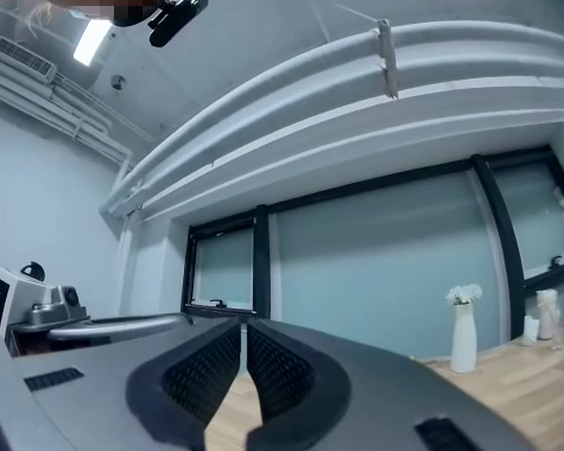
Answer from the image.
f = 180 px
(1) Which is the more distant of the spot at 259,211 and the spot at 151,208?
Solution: The spot at 151,208
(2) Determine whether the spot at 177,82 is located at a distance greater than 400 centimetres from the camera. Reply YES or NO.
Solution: NO
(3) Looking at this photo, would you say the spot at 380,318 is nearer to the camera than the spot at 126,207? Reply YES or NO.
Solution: YES
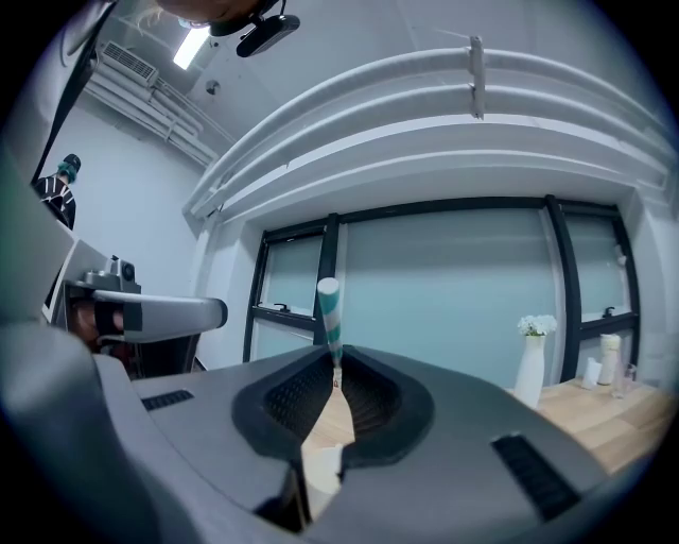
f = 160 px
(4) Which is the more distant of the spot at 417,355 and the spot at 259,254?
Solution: The spot at 259,254
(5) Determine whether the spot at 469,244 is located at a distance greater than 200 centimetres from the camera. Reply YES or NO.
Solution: NO
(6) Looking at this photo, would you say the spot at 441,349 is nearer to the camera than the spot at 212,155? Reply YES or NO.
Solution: YES
